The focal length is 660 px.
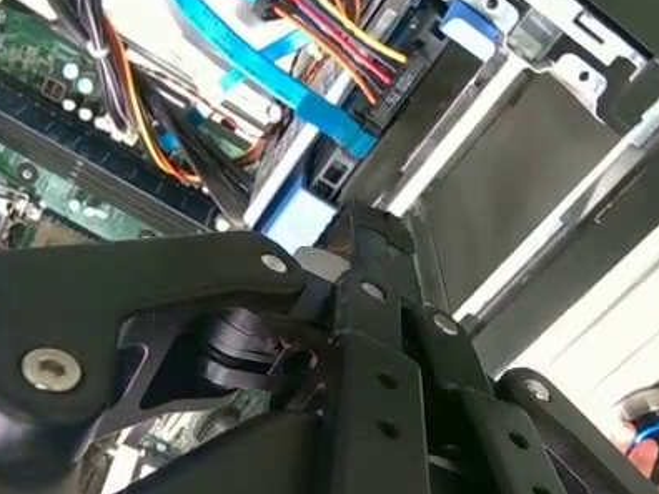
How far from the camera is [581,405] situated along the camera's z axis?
0.475 m

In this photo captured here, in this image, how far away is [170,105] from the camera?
309 millimetres

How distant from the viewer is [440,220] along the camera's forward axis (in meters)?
0.354

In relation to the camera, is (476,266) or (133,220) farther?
(133,220)

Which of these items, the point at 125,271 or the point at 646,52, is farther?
the point at 646,52

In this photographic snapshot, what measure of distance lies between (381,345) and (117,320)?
4.0 cm

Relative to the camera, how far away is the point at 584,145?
9.60 inches

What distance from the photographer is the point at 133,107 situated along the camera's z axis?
298 millimetres

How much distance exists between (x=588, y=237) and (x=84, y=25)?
0.216 m

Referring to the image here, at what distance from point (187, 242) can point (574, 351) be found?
40.0 centimetres

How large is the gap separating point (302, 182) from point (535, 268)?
0.082 meters

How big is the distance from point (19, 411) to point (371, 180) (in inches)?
6.65

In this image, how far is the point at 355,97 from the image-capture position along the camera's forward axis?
215mm

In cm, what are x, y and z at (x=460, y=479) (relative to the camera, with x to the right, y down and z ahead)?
(1.9, 3.4, 9.4)

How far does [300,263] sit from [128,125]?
0.727 ft

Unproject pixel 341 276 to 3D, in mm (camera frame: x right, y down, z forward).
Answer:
(2, 6, 131)

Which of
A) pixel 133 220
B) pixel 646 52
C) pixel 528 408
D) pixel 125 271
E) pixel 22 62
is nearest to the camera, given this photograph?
pixel 125 271

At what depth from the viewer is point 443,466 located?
0.097m

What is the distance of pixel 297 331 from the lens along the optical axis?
0.114 m

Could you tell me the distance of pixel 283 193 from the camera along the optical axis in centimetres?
23.1

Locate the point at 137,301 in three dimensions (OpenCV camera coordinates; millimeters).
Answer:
(-26, 8, 90)

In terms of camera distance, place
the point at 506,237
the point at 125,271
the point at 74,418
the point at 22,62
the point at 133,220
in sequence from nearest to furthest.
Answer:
the point at 74,418
the point at 125,271
the point at 506,237
the point at 22,62
the point at 133,220

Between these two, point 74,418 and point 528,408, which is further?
point 528,408
